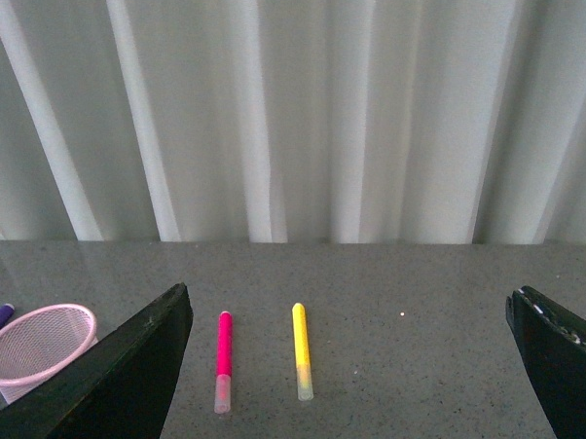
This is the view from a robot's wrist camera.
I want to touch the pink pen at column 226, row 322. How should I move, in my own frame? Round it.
left: 4 inches, down: 11 inches, forward: 10 inches
